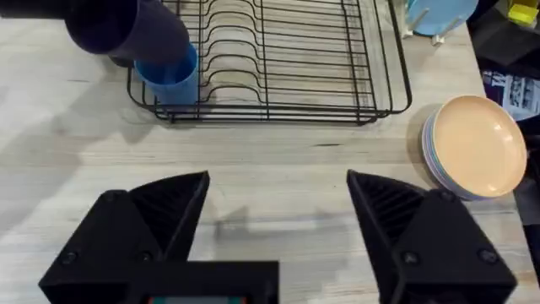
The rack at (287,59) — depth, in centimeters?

I'd say 55.3 cm.

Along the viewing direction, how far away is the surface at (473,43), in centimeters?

That's 151.7 cm.

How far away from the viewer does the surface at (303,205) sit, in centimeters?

Its depth is about 48.1 cm.

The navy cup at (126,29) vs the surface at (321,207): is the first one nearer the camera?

Yes.

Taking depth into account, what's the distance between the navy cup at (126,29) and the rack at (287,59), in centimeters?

Looks like 33.0 cm.

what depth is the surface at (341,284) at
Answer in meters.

That's 0.457 m.

